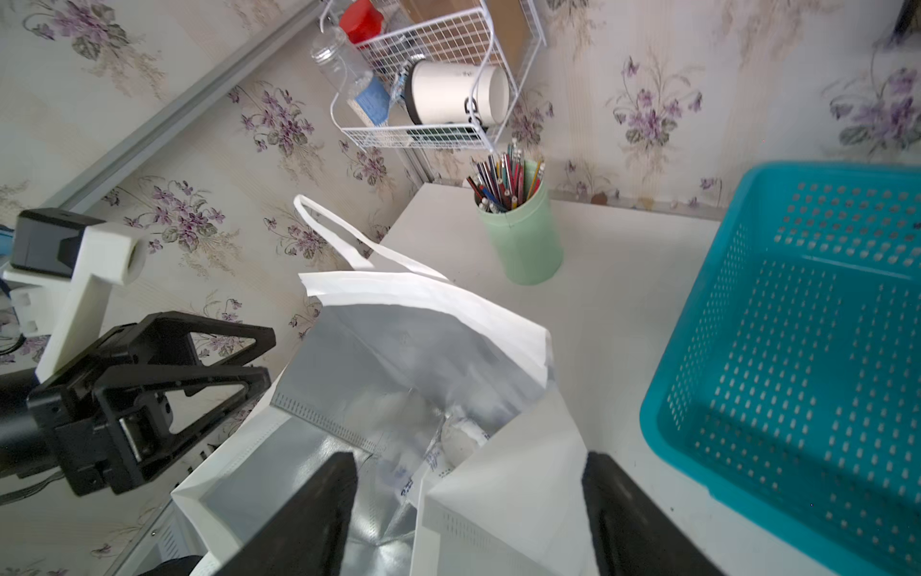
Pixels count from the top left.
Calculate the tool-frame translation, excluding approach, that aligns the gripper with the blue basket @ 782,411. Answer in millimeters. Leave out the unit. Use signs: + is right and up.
[325, -167]
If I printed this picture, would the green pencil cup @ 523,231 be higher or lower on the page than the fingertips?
higher
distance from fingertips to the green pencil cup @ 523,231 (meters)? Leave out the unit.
0.379
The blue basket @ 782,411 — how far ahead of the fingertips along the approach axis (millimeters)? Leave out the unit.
183
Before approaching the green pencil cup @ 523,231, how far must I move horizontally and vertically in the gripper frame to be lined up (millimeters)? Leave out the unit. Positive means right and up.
[78, -48]
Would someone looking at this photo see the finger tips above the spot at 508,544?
yes
